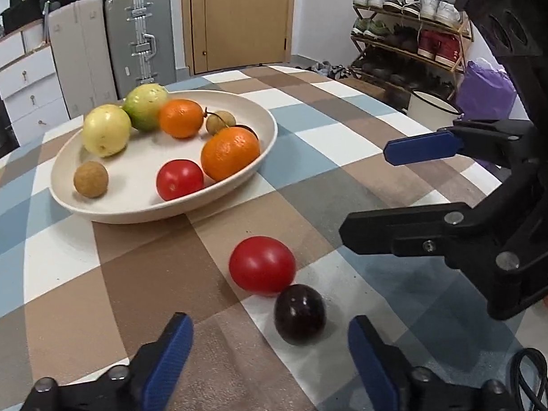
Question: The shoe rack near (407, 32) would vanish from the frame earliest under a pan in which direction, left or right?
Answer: Left

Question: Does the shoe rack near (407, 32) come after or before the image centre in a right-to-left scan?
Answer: Before

